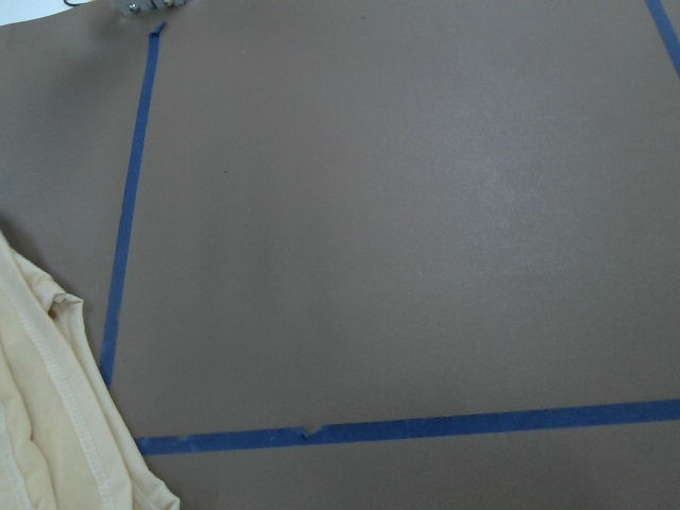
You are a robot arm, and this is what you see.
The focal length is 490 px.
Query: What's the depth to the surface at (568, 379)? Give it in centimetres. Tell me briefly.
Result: Approximately 26.4 cm.
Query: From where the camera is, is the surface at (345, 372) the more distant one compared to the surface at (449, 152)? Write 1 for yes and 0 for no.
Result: 0
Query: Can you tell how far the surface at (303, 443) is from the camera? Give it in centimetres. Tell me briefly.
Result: Estimated at 27.2 cm.
